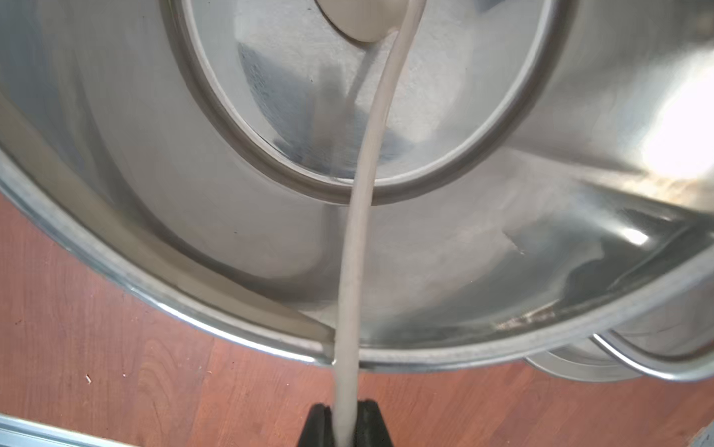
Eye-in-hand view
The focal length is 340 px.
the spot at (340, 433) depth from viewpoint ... 7.8 cm.
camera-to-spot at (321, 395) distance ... 32.8 cm.
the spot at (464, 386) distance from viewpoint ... 33.4 cm.
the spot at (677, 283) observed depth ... 10.0 cm.
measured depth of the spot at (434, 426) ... 35.0 cm.
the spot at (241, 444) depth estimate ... 34.6 cm.
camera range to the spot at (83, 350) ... 29.8 cm.
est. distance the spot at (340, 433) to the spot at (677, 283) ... 10.4 cm.
